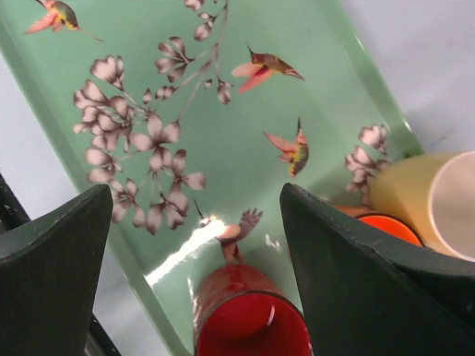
**From the camera's perspective, is 'to the left of the red mug located at (248, 328)' a wrong description of where the yellow mug located at (422, 181) is?
[A] yes
[B] no**
[A]

**Reading the objects left to right like words in a sentence, does the red mug located at (248, 328) come before or after the yellow mug located at (422, 181)?
[A] after
[B] before**
[B]

**A hand reaching in from which edge of the photo is more likely to knock the tray located at (144, 111), left or right?
[A] right
[B] left**
[B]

